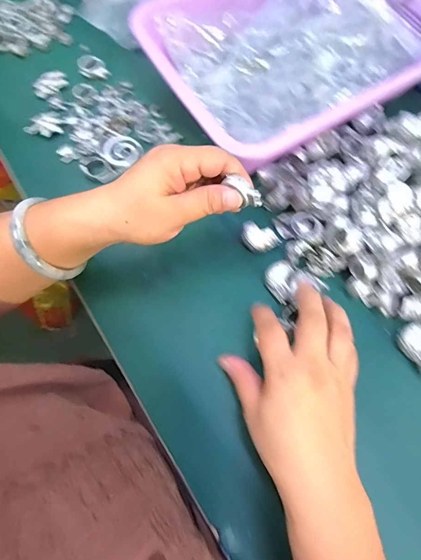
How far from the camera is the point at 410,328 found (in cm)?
29.4

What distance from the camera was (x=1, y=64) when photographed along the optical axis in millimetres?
404

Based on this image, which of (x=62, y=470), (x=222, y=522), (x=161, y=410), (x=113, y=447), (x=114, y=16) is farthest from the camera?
(x=114, y=16)

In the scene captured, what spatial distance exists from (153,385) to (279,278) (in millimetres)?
158

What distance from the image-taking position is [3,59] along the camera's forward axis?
1.334 ft

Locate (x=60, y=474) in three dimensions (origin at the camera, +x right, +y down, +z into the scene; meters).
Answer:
(-0.074, 0.096, 0.184)

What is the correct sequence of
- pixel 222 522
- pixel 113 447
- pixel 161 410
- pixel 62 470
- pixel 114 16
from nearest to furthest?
pixel 62 470, pixel 113 447, pixel 222 522, pixel 161 410, pixel 114 16

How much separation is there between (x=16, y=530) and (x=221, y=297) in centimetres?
22.4

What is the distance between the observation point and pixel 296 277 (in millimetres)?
312

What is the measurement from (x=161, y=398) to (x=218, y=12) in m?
0.42

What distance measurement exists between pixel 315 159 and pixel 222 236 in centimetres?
12.4

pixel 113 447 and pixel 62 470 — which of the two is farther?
pixel 113 447

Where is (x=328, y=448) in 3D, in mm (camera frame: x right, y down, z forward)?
(78, 108, 226)

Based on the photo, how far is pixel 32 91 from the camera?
15.51 inches

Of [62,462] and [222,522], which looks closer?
[62,462]

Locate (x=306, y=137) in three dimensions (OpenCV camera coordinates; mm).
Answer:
(92, -138, 307)

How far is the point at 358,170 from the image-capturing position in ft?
1.03

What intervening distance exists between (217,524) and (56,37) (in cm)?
55.1

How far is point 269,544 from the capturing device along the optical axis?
0.890ft

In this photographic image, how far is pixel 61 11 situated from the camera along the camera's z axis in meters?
0.43

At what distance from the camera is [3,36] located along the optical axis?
41.4 centimetres

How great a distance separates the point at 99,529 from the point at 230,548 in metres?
0.14

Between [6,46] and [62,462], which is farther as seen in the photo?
[6,46]
